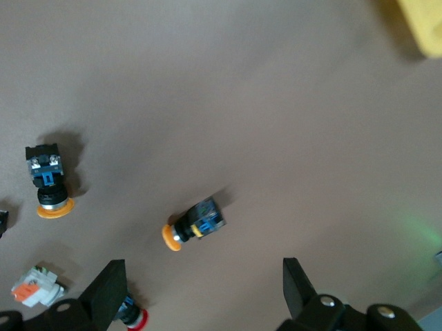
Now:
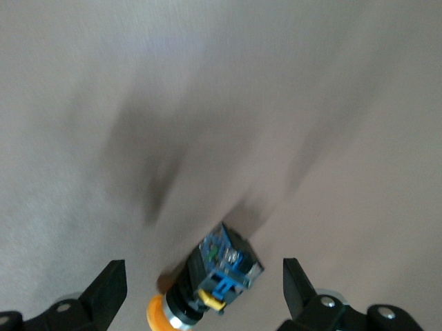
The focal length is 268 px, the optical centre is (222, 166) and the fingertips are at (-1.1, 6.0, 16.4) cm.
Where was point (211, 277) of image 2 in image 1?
[199, 220]
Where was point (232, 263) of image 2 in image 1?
[211, 216]
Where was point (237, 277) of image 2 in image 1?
[212, 224]
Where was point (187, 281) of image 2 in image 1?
[187, 220]
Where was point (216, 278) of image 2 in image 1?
[202, 221]
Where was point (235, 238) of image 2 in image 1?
[216, 205]
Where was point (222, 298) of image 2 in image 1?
[202, 232]
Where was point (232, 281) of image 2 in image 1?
[209, 225]
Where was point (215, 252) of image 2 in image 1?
[204, 210]
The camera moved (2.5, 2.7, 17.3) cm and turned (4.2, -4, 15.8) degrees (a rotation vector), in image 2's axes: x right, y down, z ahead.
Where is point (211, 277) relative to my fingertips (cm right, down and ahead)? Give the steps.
In image 1: (199, 220)
Lens distortion: small
With the camera's turn undone = (199, 220) rotated by (-4.2, 4, -15.8) degrees = (236, 242)
Disparity in y = 242 - 277 = -35 px
Pixels from centre = 242 - 166 = 76 px
Depth = (focal length · move down - pixels from centre · move ahead) / disparity = (268 · 2.7 - 76 · 17.3) / (-35) = (723.6 - 1314.8) / (-35) = -591.2 / (-35) = 16.9 cm
Right of the camera = (x - centre x) · depth / focal length = (211 - 222) · 16.9 / 268 = -0.7 cm
Down from the camera = (y - centre y) · depth / focal length = (277 - 166) · 16.9 / 268 = 7.0 cm
From the fingertips = (right, down, depth) - fingertips = (-0.7, 7.0, 16.9) - (-1.1, 6.0, 16.4) = (0.4, 1.0, 0.5) cm
Would the fingertips close on that exact spot? maybe
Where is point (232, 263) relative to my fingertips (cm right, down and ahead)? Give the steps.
In image 1: (211, 216)
Lens distortion: small
With the camera's turn undone = (211, 216) rotated by (-4.2, 4, -15.8) degrees = (246, 235)
Disparity in y = 235 - 263 = -28 px
Pixels from centre = 235 - 166 = 69 px
Depth = (focal length · move down - pixels from centre · move ahead) / disparity = (268 · 2.7 - 69 · 17.3) / (-28) = (723.6 - 1193.7) / (-28) = -470.1 / (-28) = 16.8 cm
Right of the camera = (x - centre x) · depth / focal length = (232 - 222) · 16.8 / 268 = 0.6 cm
Down from the camera = (y - centre y) · depth / focal length = (263 - 166) · 16.8 / 268 = 6.1 cm
From the fingertips = (right, down, depth) - fingertips = (0.6, 6.1, 16.8) - (-1.1, 6.0, 16.4) = (1.7, 0.1, 0.4) cm
Would the fingertips close on that exact spot? yes
